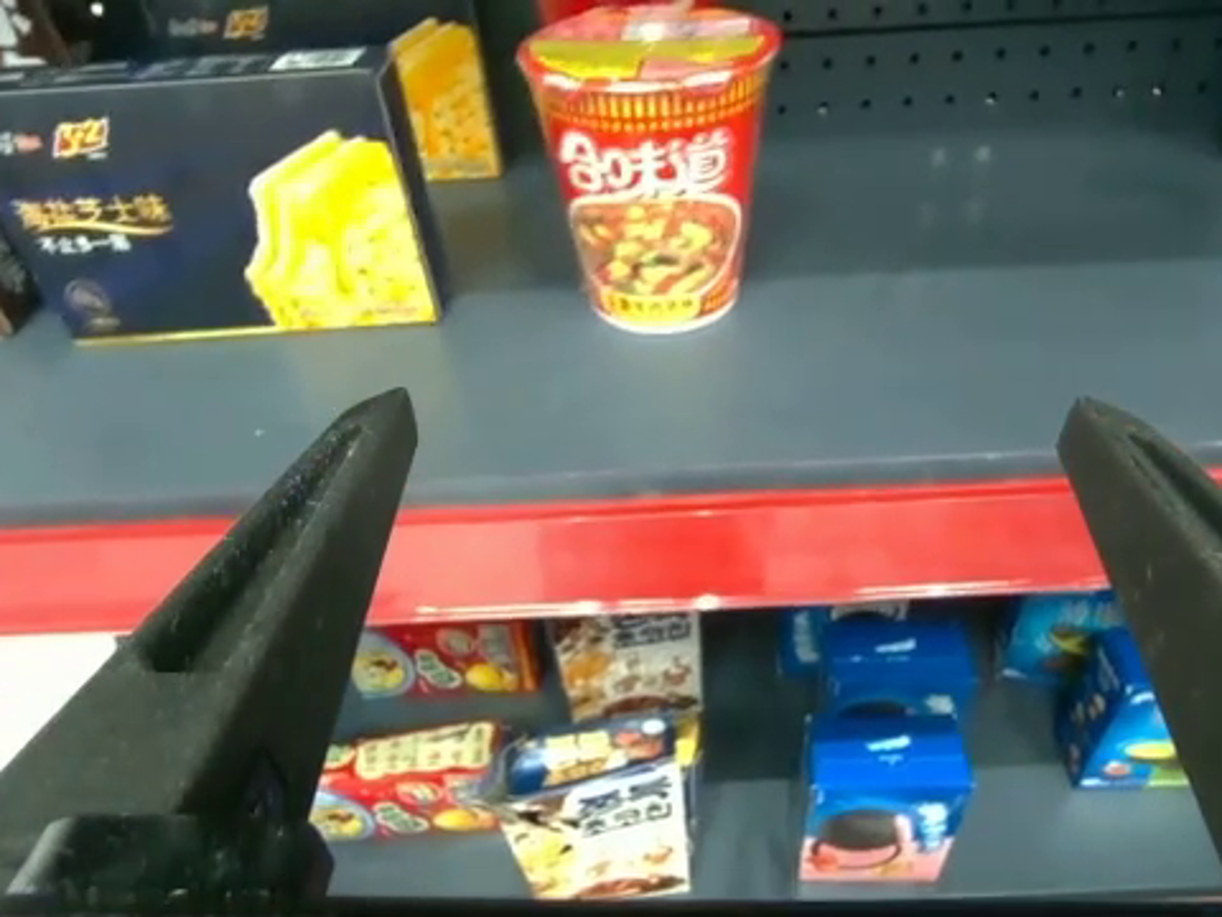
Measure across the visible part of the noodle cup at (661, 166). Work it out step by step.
True span ≈ 7.4 cm
Endpoints: (551, 147), (751, 182)
Apparent span = √((751 - 551)² + (182 - 147)²) = 203 px
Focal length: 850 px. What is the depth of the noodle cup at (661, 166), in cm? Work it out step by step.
Distance = focal length × true span / apparent span = 850 × 7.4 / 203 = 31.0 cm
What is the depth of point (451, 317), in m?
0.363
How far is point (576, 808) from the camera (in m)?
0.478
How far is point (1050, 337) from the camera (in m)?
0.338
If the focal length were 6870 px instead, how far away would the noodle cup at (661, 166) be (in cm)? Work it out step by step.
Distance = focal length × true span / apparent span = 6870 × 7.4 / 203 = 250.4 cm
